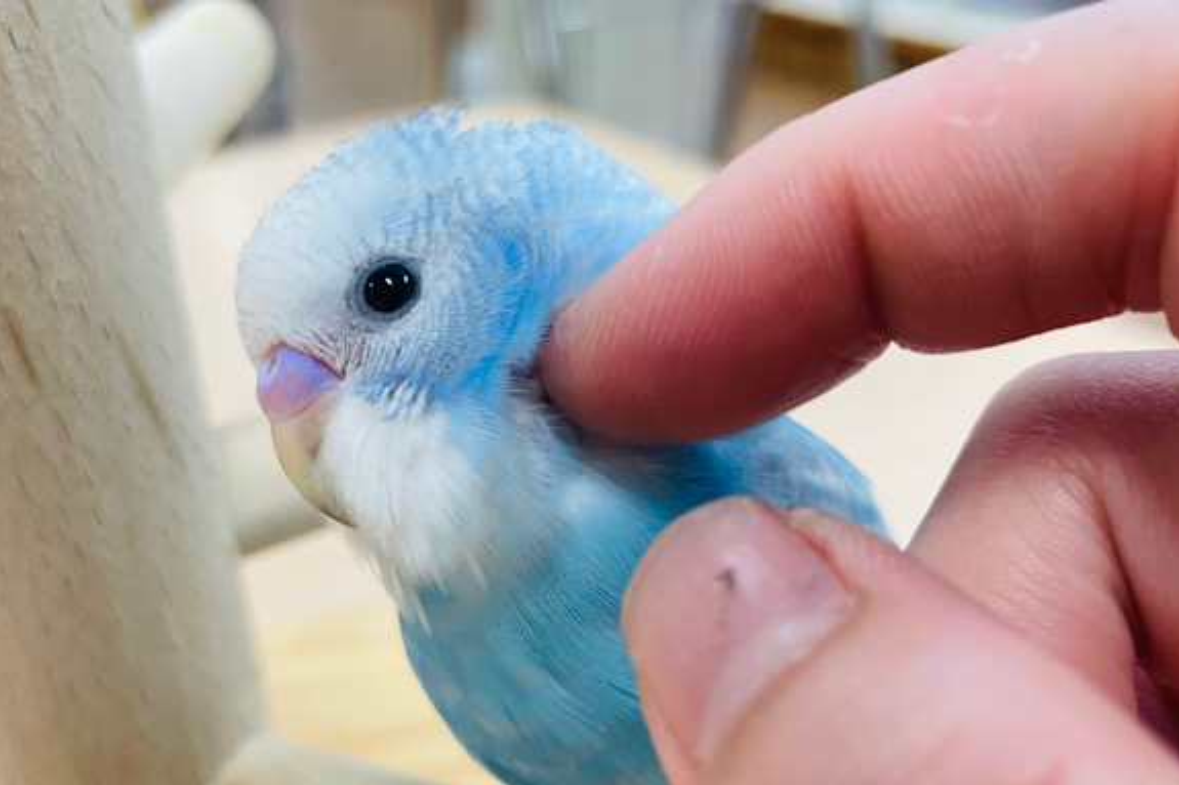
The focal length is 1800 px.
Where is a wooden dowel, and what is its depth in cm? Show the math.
Position in the image: (261, 488)
Endpoints: (234, 425), (281, 542)
Span in pixels = √((281 - 234)² + (542 - 425)²) = 126 px
Real span ≈ 1.2 cm
Distance from the camera = focal length × real span / span in pixels = 1800 × 1.2 / 126 = 17.1 cm
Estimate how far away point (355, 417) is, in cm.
13.1
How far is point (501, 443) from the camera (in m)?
0.13
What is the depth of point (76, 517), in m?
0.14
